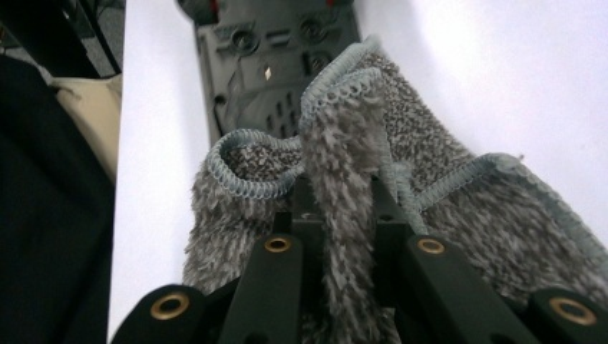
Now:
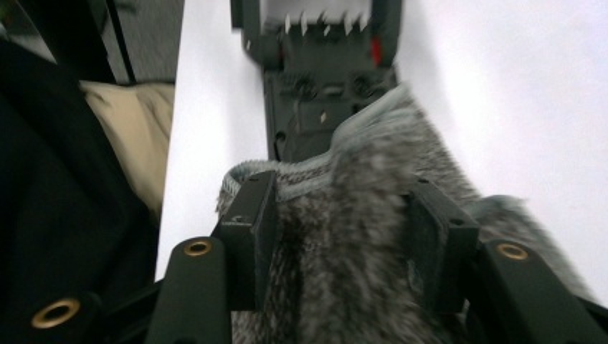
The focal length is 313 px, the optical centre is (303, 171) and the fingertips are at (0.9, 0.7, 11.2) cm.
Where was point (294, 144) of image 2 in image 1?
[236, 107]
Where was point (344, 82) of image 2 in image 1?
[290, 28]
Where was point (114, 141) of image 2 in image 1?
[86, 132]
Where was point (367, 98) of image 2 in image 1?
[319, 43]
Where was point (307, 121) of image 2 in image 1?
[250, 78]
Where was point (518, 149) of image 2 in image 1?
[513, 88]
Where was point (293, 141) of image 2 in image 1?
[234, 104]
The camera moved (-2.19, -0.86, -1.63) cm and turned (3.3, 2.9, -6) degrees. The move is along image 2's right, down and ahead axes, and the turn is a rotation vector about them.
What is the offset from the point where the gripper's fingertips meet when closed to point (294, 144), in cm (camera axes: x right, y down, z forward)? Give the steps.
In image 1: (236, 107)
Lens distortion: small
With the camera's turn undone = (236, 107) rotated by (-3.3, -2.9, 6) degrees = (226, 117)
Disparity in x = 226 - 294 = -68 px
Pixels from centre = 226 - 303 = -77 px
Depth = (focal length * move right - pixels from centre * move ahead) / disparity = (313 * (-2.19) - (-77) * (-1.63)) / (-68) = (-685.47 - 125.51) / (-68) = -810.98 / (-68) = 11.9 cm
Right of the camera = (x - centre x) * depth / focal length = (294 - 303) * 11.9 / 313 = -0.3 cm
Down from the camera = (y - centre y) * depth / focal length = (144 - 171) * 11.9 / 313 = -1.0 cm
Offset = (right, down, depth) - fingertips = (-0.3, -1.0, 11.9) - (0.9, 0.7, 11.2) = (-1.2, -1.7, 0.7) cm
Between the fingers? maybe
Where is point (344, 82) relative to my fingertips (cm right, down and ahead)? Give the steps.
In image 1: (290, 28)
Lens distortion: small
With the camera's turn undone = (290, 28) rotated by (-3.3, -2.9, 6) degrees = (288, 48)
Disparity in x = 288 - 344 = -56 px
Pixels from centre = 288 - 303 = -15 px
Depth = (focal length * move right - pixels from centre * move ahead) / disparity = (313 * (-2.19) - (-15) * (-1.63)) / (-56) = (-685.47 - 24.45) / (-56) = -709.92 / (-56) = 12.7 cm
Right of the camera = (x - centre x) * depth / focal length = (344 - 303) * 12.7 / 313 = 1.7 cm
Down from the camera = (y - centre y) * depth / focal length = (82 - 171) * 12.7 / 313 = -3.6 cm
Offset = (right, down, depth) - fingertips = (1.7, -3.6, 12.7) - (0.9, 0.7, 11.2) = (0.8, -4.3, 1.5) cm
Between the fingers? no
